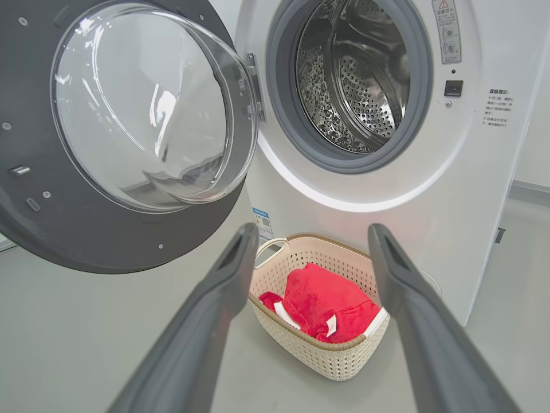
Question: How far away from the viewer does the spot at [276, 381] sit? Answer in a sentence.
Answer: The depth is 19.5 in.

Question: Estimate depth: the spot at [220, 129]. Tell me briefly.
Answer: Roughly 18.7 in.

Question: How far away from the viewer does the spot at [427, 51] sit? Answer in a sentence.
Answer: The camera is 14.9 in from the spot at [427, 51].

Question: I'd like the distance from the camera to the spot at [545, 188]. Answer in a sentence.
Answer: The spot at [545, 188] sits about 31.9 in away.

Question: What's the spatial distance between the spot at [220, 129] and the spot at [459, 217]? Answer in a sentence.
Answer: That's roughly 16.0 in.

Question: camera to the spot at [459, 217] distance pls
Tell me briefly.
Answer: Close to 16.4 in.

